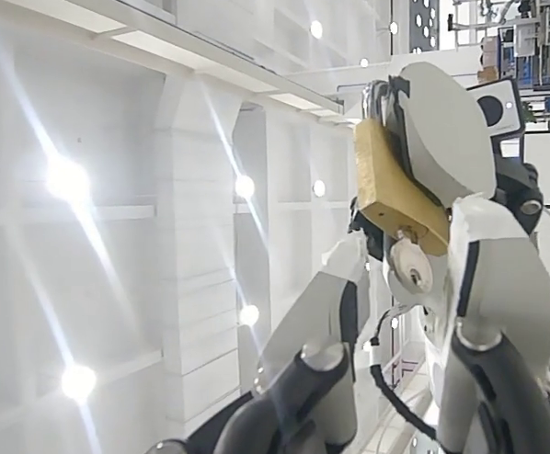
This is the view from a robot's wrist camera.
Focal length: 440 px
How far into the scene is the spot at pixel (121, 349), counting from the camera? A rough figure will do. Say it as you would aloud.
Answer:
four hundred seventeen centimetres
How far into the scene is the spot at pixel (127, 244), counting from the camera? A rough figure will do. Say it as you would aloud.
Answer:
four hundred seventeen centimetres
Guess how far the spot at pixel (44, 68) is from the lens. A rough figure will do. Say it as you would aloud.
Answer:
three hundred sixty-five centimetres
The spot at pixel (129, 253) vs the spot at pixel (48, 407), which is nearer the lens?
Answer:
the spot at pixel (48, 407)
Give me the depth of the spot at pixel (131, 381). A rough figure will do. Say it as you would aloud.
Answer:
four hundred twenty-four centimetres
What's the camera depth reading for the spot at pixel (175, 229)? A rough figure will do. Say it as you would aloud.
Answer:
four hundred thirty-five centimetres
